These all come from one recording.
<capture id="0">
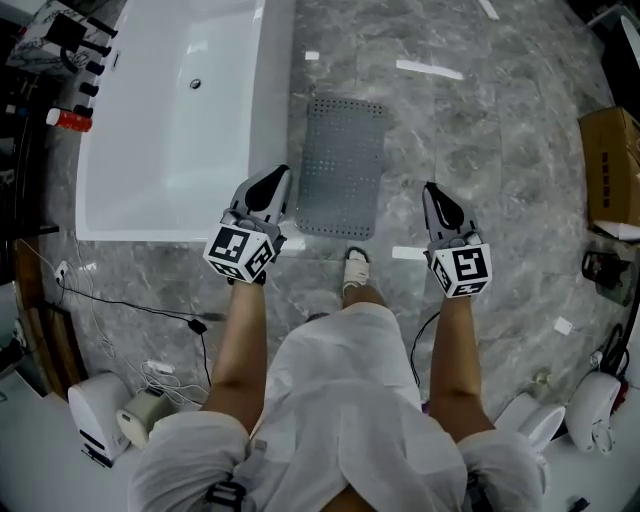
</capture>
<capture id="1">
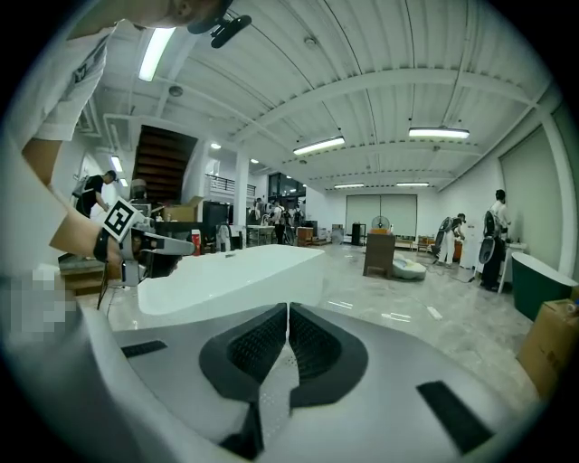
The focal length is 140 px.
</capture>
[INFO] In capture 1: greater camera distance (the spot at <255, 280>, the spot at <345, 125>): spot at <345, 125>
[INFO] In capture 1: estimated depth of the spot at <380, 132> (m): 2.19
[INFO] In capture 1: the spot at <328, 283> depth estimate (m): 1.98
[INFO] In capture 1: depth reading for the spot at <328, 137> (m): 2.66
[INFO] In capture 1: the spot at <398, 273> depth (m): 1.95
